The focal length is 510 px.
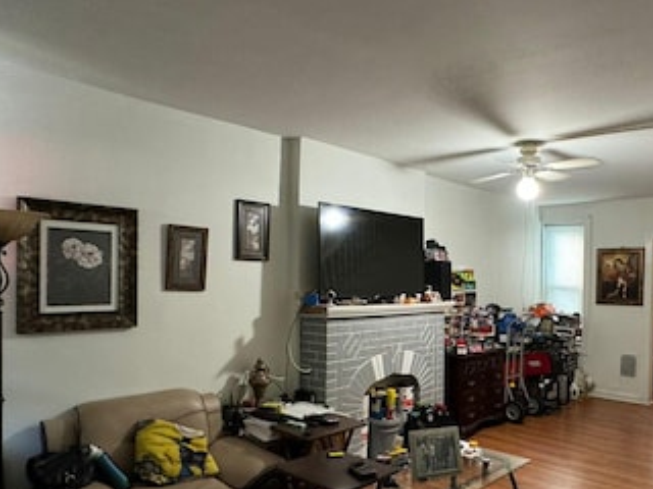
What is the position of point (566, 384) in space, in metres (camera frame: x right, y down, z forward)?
(3.01, 1.76, 5.91)

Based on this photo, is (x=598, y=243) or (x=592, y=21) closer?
(x=592, y=21)

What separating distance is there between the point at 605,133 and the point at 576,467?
2.67m

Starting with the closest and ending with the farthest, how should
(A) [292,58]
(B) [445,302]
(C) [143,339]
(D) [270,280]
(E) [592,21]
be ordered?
1. (E) [592,21]
2. (A) [292,58]
3. (C) [143,339]
4. (D) [270,280]
5. (B) [445,302]

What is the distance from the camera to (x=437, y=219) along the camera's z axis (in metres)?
5.55

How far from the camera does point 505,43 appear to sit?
2243mm

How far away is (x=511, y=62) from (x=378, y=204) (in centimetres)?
227

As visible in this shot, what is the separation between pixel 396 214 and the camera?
15.1ft

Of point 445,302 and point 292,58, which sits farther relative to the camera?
point 445,302

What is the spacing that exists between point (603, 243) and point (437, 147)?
3.71m

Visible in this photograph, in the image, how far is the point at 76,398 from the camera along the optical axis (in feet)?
9.89

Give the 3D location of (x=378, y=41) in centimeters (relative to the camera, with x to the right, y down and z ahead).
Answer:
(25, -87, 232)

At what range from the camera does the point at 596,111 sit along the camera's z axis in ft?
9.90

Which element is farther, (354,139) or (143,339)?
(354,139)

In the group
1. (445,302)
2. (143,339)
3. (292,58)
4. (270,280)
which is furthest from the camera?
(445,302)

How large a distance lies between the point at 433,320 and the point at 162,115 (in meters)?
2.87

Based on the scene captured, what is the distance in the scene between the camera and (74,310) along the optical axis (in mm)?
3044

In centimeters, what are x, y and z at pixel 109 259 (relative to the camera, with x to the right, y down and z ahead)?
(-123, 11, 318)

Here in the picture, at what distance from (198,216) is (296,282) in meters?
0.89

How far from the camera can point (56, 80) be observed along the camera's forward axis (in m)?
3.06

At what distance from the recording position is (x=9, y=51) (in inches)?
109

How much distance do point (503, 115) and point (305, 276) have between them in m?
1.87

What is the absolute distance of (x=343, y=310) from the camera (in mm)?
3896
